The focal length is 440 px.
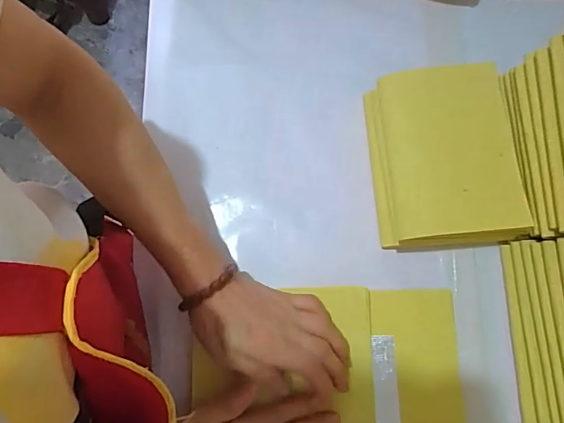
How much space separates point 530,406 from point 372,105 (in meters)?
0.30

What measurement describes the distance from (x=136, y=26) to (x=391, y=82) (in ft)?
4.53

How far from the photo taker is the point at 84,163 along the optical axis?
0.31 m

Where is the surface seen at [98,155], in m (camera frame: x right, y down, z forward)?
(-0.129, -0.039, 0.305)

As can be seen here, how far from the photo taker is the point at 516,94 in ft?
1.31

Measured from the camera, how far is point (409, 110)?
40.6 centimetres

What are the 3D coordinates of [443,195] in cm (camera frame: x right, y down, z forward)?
(14.1, -1.4, 38.0)

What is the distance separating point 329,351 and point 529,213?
204 mm

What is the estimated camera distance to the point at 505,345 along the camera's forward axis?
0.40m

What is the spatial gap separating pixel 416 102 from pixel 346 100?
0.08 meters

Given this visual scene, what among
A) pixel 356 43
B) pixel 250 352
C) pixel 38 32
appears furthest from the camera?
pixel 356 43

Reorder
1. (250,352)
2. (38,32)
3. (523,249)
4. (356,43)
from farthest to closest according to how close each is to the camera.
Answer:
(356,43)
(523,249)
(250,352)
(38,32)

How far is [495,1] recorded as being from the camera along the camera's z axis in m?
0.48

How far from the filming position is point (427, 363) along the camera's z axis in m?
0.38

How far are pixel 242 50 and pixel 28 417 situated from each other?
41.2cm

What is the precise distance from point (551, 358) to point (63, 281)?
1.236ft

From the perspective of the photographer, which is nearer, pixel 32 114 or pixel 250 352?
pixel 32 114

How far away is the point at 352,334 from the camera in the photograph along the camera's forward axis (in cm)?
38.0

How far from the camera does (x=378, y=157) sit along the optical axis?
0.41 m

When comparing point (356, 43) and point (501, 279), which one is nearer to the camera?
point (501, 279)

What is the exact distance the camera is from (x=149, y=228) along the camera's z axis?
332 millimetres

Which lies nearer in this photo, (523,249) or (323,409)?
(323,409)

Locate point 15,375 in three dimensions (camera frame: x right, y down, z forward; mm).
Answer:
(-94, 58, 155)
